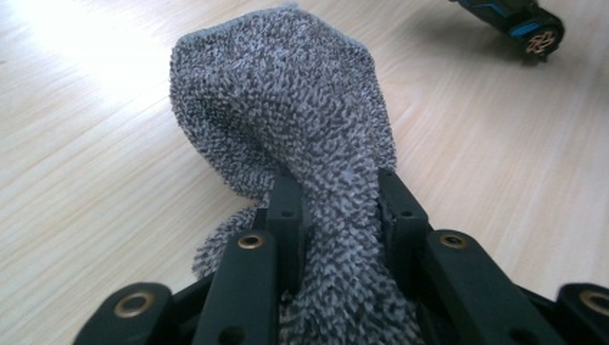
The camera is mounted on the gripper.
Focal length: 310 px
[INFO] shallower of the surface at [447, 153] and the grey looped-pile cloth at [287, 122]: The grey looped-pile cloth at [287, 122].
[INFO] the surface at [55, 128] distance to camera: 0.185 m.
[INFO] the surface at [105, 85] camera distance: 0.207 m.
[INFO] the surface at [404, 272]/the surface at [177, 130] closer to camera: The surface at [404, 272].
